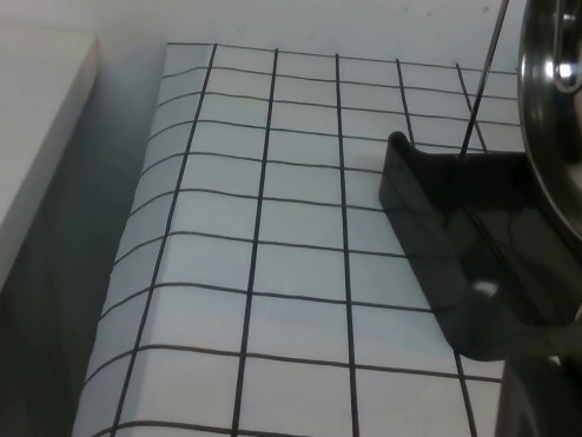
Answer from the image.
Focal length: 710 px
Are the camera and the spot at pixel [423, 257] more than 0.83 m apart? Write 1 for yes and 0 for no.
0
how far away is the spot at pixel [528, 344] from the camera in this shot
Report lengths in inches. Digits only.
13.2
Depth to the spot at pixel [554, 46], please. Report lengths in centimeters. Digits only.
40.7
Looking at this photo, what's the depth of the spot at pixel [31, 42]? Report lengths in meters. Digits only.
0.572
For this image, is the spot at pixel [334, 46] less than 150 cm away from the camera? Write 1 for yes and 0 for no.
1
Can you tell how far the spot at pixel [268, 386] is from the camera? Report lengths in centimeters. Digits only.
31.6
